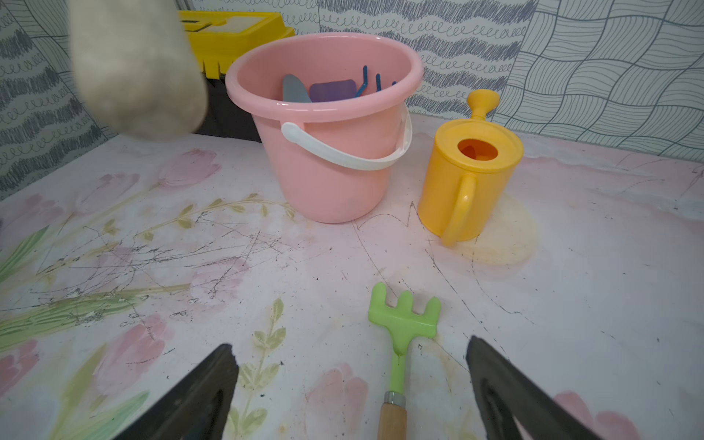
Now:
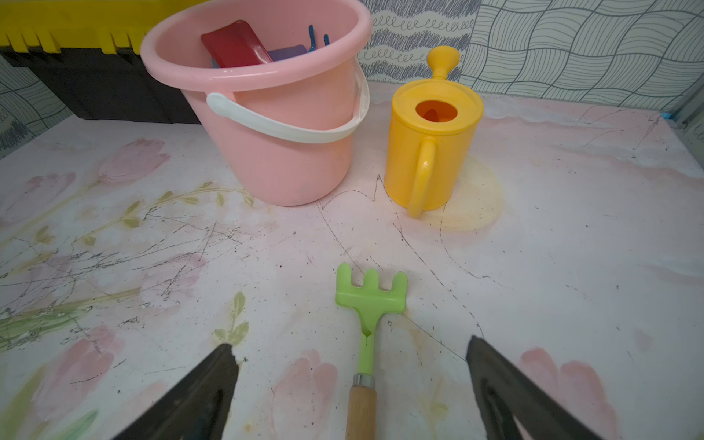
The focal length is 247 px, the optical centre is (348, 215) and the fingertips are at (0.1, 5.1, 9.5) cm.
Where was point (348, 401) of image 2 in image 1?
[378, 417]
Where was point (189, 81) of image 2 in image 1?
[266, 110]
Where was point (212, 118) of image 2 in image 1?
[276, 141]
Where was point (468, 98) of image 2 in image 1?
[508, 140]
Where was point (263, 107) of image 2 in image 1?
[324, 136]
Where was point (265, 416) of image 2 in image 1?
[298, 420]
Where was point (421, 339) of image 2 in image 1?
[450, 366]
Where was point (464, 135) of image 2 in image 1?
[503, 174]
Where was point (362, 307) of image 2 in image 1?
[394, 328]
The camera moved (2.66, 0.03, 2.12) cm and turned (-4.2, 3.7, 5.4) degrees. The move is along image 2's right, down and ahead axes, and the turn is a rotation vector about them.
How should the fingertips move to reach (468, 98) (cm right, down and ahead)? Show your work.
Match in image 1: (508, 140)
Lens distortion: small
With the camera's turn undone = (508, 140) rotated by (4.2, -3.7, -5.4) degrees = (482, 109)
Disparity in x = 482 - 468 = 14 px
Pixels from centre = 482 - 348 = 134 px
Depth = (focal length × move right - pixels from centre × move ahead) / disparity = (247 × 2.66 - 134 × 2.12) / 14 = (657.02 - 284.08) / 14 = 372.94 / 14 = 26.6 cm
Right of the camera ≈ 12.9 cm
Down from the camera ≈ -11.7 cm
From the fingertips = (right, down, depth) - fingertips = (12.9, -11.7, 26.6) - (0.1, 5.1, 9.5) = (12.8, -16.8, 17.1) cm
Is that point where the fingertips would close? no
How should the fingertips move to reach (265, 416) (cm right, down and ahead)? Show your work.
Match in image 1: (298, 420)
Lens distortion: small
With the camera's turn undone = (298, 420) rotated by (4.2, -3.7, -5.4) degrees = (302, 398)
Disparity in x = 302 - 265 = 37 px
Pixels from centre = 302 - 348 = -46 px
Depth = (focal length × move right - pixels from centre × move ahead) / disparity = (247 × 2.66 - (-46) × 2.12) / 37 = (657.02 - (-97.52)) / 37 = 754.54 / 37 = 20.4 cm
Right of the camera ≈ -6.9 cm
Down from the camera ≈ 15.6 cm
From the fingertips = (right, down, depth) - fingertips = (-6.9, 15.6, 20.4) - (0.1, 5.1, 9.5) = (-7.0, 10.5, 10.9) cm
Is that point where the fingertips would close? no
